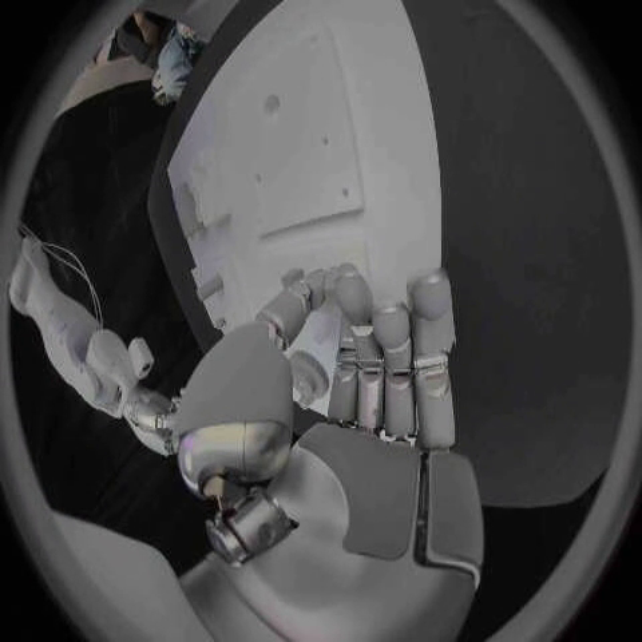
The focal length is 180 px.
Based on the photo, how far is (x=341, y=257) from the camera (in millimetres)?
129

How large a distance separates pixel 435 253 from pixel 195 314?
54.1 cm

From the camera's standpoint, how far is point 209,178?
5.80 inches

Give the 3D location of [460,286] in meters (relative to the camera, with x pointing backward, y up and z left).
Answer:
(-0.108, 0.019, -0.096)

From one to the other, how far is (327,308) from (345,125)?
118 mm

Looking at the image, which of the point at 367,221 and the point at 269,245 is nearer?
the point at 367,221

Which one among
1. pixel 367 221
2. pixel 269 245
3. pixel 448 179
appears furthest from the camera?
pixel 269 245

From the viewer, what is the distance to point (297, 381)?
0.224m

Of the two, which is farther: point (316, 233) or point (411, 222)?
point (316, 233)

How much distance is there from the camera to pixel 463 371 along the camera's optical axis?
0.133m

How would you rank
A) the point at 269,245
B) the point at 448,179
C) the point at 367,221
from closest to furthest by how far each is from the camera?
the point at 448,179 < the point at 367,221 < the point at 269,245

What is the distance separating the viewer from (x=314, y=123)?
0.094m

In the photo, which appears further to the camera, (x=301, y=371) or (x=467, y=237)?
(x=301, y=371)

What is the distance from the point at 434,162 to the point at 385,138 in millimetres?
31

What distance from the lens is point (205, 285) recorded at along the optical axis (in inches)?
8.02

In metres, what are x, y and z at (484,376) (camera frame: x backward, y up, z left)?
(-0.122, -0.040, -0.142)

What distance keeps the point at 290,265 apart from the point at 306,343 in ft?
0.257

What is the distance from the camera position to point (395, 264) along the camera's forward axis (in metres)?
0.120

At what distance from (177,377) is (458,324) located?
56.20 inches

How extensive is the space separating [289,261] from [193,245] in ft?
0.741

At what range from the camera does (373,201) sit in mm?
108

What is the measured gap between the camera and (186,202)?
0.176 meters

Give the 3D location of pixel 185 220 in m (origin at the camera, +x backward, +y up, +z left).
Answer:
(-0.181, 0.104, 0.180)
